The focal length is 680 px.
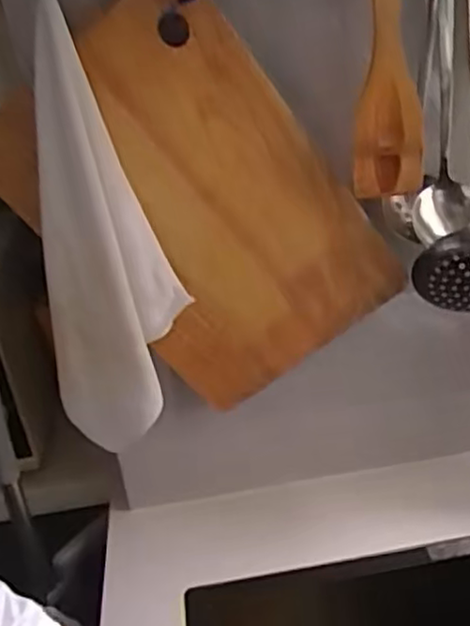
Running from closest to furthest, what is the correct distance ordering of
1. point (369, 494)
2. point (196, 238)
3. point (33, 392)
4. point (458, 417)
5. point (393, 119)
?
point (393, 119), point (196, 238), point (369, 494), point (458, 417), point (33, 392)

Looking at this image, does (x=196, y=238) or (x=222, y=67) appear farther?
(x=196, y=238)

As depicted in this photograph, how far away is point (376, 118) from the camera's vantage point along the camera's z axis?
55.5 centimetres

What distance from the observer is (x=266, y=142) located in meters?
0.599

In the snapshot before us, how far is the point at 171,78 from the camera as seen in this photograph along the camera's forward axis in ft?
1.861

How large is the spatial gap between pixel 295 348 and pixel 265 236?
0.381 ft

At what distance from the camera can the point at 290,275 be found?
650mm

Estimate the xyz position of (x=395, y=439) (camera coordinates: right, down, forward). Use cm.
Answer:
(21.2, 16.8, 87.2)

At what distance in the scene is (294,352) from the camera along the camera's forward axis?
2.208ft

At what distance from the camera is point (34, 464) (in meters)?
0.843

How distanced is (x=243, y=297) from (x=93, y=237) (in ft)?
0.499

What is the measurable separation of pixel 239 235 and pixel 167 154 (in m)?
0.097

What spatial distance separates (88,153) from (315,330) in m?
0.266

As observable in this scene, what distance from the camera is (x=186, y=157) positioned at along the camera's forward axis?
604 millimetres

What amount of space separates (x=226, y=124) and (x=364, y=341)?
17.02 inches

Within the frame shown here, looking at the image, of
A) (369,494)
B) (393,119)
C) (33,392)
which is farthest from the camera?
(33,392)

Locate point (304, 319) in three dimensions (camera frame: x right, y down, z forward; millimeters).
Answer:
(69, 6, 662)

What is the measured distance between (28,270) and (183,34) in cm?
49.1

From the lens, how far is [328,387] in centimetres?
92.1

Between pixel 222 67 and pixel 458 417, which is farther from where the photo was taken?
pixel 458 417

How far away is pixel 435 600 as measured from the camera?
769 mm

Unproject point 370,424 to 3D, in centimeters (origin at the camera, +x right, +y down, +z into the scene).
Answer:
(18.2, 14.9, 89.0)

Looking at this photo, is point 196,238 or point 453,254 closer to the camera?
point 453,254
